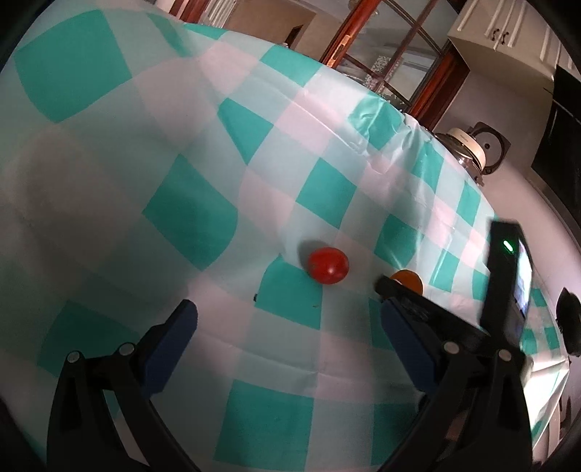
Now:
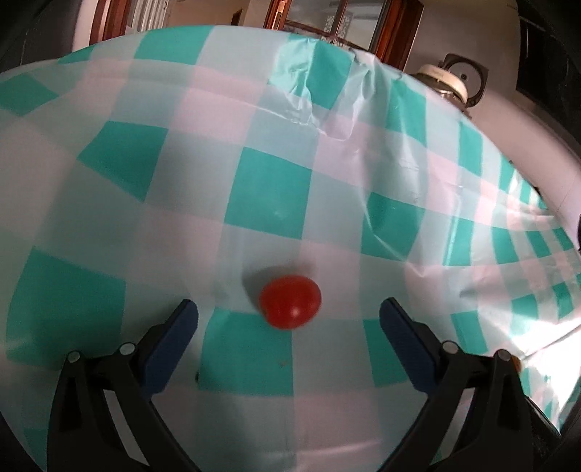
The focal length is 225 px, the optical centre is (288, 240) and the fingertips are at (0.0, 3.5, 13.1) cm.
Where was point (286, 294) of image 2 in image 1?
[331, 256]
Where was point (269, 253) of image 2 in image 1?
[318, 231]
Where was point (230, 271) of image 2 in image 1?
[292, 234]
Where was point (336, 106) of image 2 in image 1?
[382, 149]
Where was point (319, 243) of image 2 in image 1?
[349, 236]
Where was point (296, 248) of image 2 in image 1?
[334, 233]
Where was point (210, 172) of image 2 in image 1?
[295, 165]
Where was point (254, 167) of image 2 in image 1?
[322, 172]
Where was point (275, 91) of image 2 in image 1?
[348, 127]
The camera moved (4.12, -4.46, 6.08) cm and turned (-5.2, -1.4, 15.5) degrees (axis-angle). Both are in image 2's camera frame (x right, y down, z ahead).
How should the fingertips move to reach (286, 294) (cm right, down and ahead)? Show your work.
Match in image 1: (331, 256)
Lens distortion: small
Corrected for the turn = (331, 256) rotated by (5.2, 1.4, -15.5) degrees = (337, 223)
Disparity in y = 223 − 294 = -71 px
Pixels from centre = 223 − 240 = -17 px
Depth = (focal length × move down − pixels from centre × move ahead) / disparity = (225 × (-4.46) − (-17) × 6.08) / (-71) = (-1003.5 − (-103.36)) / (-71) = -900.14 / (-71) = 12.7 cm
Right of the camera = (x − centre x) × depth / focal length = (286 − 288) × 12.7 / 225 = -0.1 cm
Down from the camera = (y − centre y) × depth / focal length = (294 − 240) × 12.7 / 225 = 3.0 cm
Offset = (right, down, depth) − fingertips = (-0.1, 3.0, 12.7) − (0.0, 3.5, 13.1) = (-0.1, -0.5, -0.4) cm
Between the fingers? yes
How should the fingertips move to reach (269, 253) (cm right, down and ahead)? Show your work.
Match in image 1: (318, 231)
Lens distortion: small
Corrected for the turn = (318, 231) rotated by (5.2, 1.4, -15.5) degrees = (318, 202)
Disparity in y = 202 − 253 = -51 px
Pixels from centre = 202 − 240 = -38 px
Depth = (focal length × move down − pixels from centre × move ahead) / disparity = (225 × (-4.46) − (-38) × 6.08) / (-51) = (-1003.5 − (-231.04)) / (-51) = -772.46 / (-51) = 15.1 cm
Right of the camera = (x − centre x) × depth / focal length = (269 − 288) × 15.1 / 225 = -1.3 cm
Down from the camera = (y − centre y) × depth / focal length = (253 − 240) × 15.1 / 225 = 0.9 cm
Offset = (right, down, depth) − fingertips = (-1.3, 0.9, 15.1) − (0.0, 3.5, 13.1) = (-1.3, -2.6, 2.0) cm
Between the fingers? no
